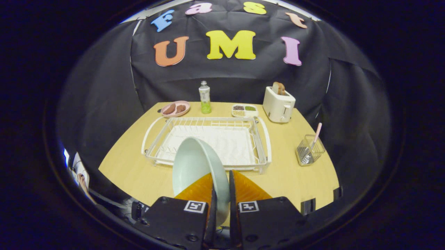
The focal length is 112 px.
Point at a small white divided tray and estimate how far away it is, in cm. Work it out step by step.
Position in the image: (245, 110)
Opposite edges: (231, 110), (257, 110)
Apparent size = 257 - 231 = 26 px
Real size: about 17.1 cm
Distance = focal length * real size / apparent size = 112 * 17.1 / 26 = 73.7 cm
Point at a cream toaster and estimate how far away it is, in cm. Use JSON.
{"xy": [278, 103], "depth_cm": 52.9}
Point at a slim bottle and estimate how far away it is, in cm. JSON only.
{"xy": [205, 97], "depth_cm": 61.9}
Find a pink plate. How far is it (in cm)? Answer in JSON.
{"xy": [175, 108], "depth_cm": 75.2}
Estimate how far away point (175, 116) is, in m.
0.656
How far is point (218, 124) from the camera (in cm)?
58.8
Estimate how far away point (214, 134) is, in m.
0.520
